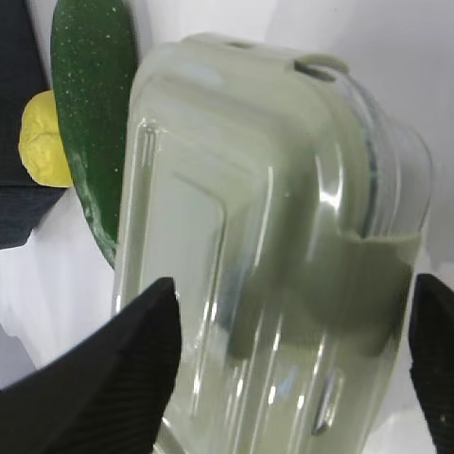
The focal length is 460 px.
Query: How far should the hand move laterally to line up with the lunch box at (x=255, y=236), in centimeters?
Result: Left: 0.8 cm.
